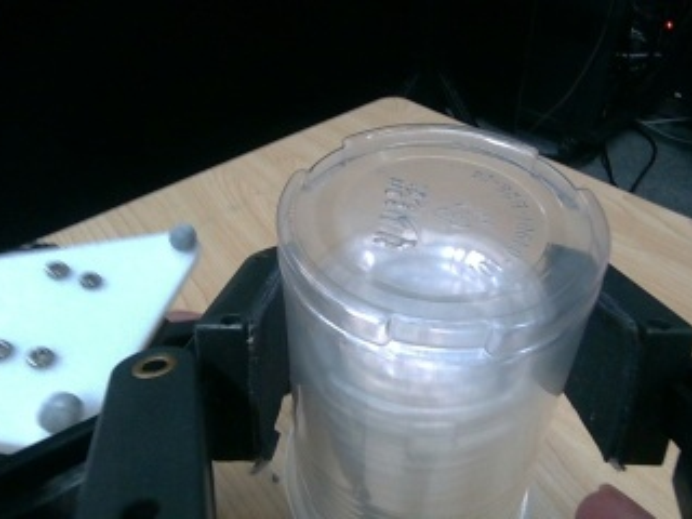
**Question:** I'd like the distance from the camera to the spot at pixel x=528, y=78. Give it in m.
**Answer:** 1.337 metres.

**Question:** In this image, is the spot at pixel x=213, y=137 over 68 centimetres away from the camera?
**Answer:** Yes.

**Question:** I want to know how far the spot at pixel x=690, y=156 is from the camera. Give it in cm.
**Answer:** 150.3 centimetres.

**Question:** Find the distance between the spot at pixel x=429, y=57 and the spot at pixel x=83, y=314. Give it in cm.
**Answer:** 149.5 centimetres.

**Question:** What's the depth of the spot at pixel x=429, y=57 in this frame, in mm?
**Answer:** 1421 millimetres.

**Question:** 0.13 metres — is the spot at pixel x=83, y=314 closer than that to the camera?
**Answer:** Yes.

